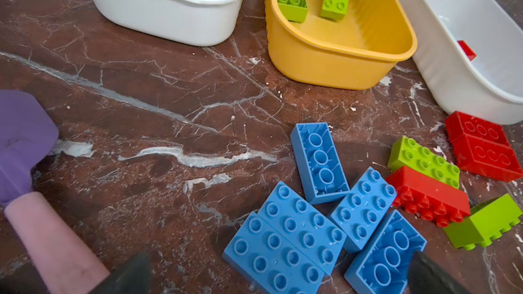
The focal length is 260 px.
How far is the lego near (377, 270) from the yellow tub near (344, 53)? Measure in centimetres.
The estimated distance from the yellow tub near (344, 53) to the lego near (377, 270) is 17.3 centimetres.

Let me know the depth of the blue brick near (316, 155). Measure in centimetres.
The depth of the blue brick near (316, 155) is 22.7 centimetres.

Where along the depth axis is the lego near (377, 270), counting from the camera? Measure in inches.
From where the picture was taken, the lego near (377, 270) is about 7.5 inches away.

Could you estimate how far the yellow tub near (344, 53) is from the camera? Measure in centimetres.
In this image, the depth of the yellow tub near (344, 53) is roughly 24.5 centimetres.

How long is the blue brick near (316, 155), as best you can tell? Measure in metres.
A ruler laid along the blue brick near (316, 155) would read about 0.068 metres.

